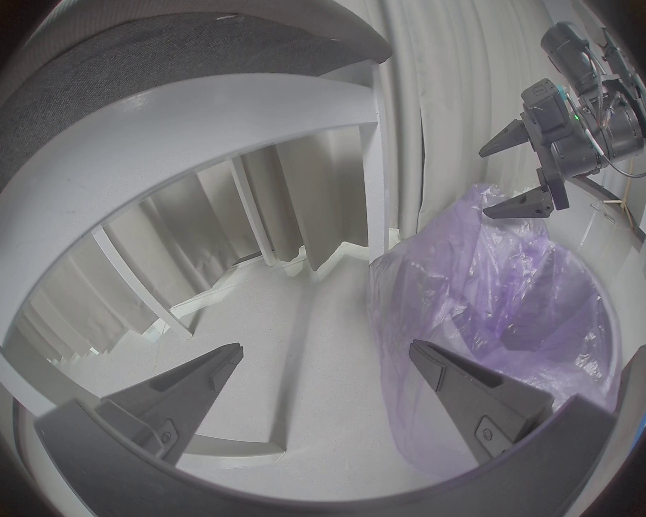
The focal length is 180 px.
Input: What's the z-distance of the point at column 383, row 419 from the camera?
Output: 0.225m
Input: What's the z-distance of the point at column 220, row 245 from the camera?
Output: 0.523m
Input: What's the z-distance of the point at column 344, row 409 from the camera?
Output: 0.252m
Input: What's the z-distance of the point at column 367, row 340 from the camera?
Output: 0.345m
Input: What's the z-distance of the point at column 303, row 319 from the camera?
Output: 0.412m
Input: What's the z-distance of the point at column 196, row 248 from the camera?
Output: 0.451m
Input: What distance separates the point at column 385, row 203 from the camera?
Output: 0.228m
Input: Say how far the point at column 220, row 245 is from the point at column 196, row 248.
Output: 0.082m
